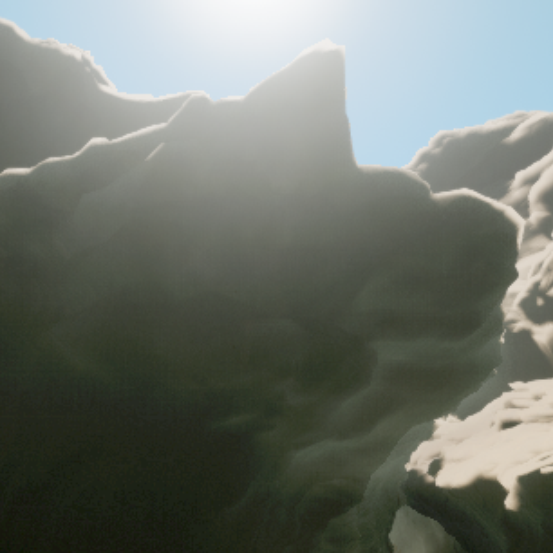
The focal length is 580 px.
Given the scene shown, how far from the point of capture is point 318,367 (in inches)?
435

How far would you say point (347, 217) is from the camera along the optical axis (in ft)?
39.8

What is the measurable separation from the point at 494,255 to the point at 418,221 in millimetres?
1710

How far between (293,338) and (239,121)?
18.4ft

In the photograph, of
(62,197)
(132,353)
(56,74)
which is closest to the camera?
(132,353)

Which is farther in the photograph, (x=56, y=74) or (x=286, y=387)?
(x=56, y=74)

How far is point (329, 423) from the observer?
42.3ft

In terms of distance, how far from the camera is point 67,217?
14.3 m

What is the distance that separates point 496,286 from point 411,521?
3782 cm

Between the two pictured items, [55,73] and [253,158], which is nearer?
[253,158]

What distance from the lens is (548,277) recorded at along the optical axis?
55971mm

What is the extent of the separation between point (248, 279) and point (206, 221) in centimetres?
145

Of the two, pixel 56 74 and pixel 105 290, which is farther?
pixel 56 74

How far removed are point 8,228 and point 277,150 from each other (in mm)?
7158

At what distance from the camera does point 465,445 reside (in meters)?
32.6

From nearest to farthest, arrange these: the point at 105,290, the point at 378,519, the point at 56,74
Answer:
the point at 105,290 → the point at 378,519 → the point at 56,74

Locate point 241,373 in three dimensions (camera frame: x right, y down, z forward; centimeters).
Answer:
(-70, 182, 1070)

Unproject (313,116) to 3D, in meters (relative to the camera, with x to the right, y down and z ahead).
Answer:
(0.67, -3.28, 12.51)

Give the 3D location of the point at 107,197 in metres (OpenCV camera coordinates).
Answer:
(-3.71, -1.69, 12.28)

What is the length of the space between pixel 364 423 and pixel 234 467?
3397 mm

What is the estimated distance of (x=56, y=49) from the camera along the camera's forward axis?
45.5 metres

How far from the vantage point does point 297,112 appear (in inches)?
499

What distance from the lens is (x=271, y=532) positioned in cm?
1388
